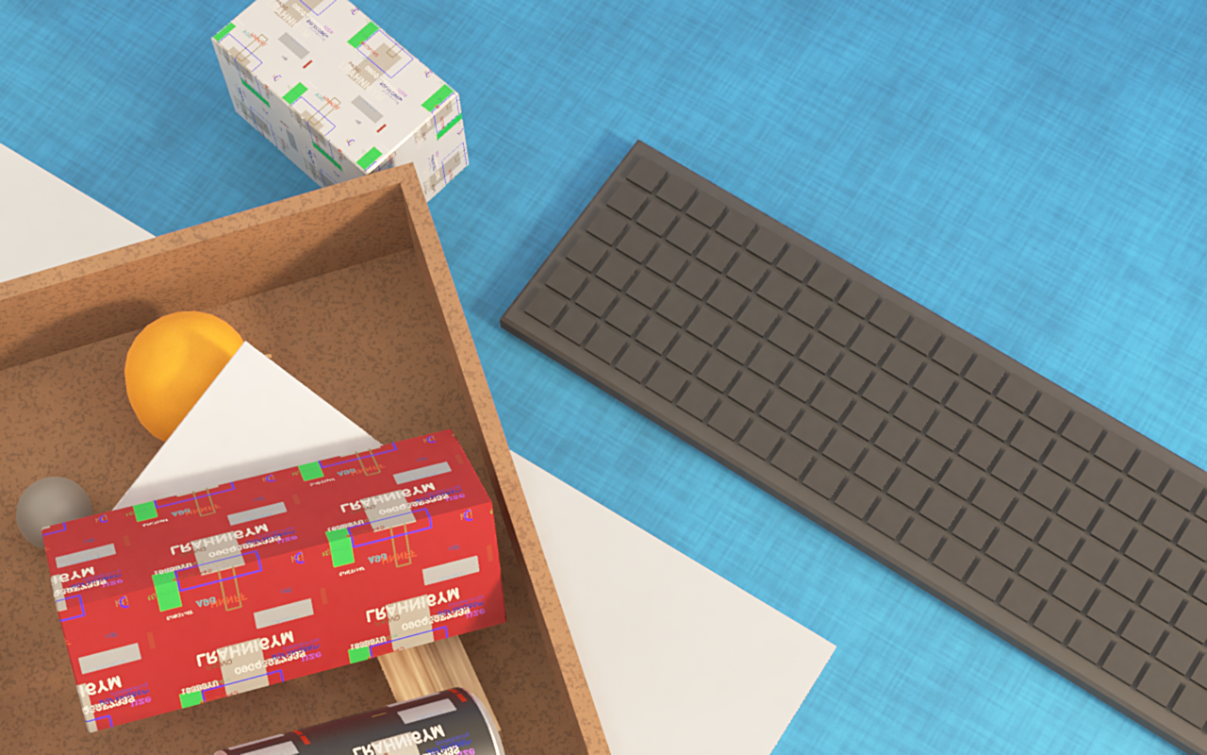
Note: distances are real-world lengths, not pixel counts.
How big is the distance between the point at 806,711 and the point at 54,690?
0.37 m

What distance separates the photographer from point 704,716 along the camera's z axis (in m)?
1.05

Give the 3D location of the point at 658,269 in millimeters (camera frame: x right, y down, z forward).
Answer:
(29, -57, 1129)

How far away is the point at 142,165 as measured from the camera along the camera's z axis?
1.18 m

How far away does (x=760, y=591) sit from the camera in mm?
1076

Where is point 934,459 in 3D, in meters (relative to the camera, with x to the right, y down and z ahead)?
(0.167, 0.041, 1.084)

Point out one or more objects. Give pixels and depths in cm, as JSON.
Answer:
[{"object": "box", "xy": [339, 93], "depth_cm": 110.6}]

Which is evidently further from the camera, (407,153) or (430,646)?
(407,153)

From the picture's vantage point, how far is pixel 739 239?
113.5cm

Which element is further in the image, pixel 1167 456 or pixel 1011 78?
pixel 1011 78

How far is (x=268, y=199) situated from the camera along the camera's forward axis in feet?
3.83

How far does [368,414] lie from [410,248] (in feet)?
0.32

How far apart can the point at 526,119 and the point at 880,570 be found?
31.9cm

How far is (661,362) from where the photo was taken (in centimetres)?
111.1

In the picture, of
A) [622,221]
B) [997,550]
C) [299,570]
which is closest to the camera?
[299,570]

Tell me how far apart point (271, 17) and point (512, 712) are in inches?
15.07

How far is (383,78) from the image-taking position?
111.0 cm

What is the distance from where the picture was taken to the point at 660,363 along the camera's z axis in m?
1.11
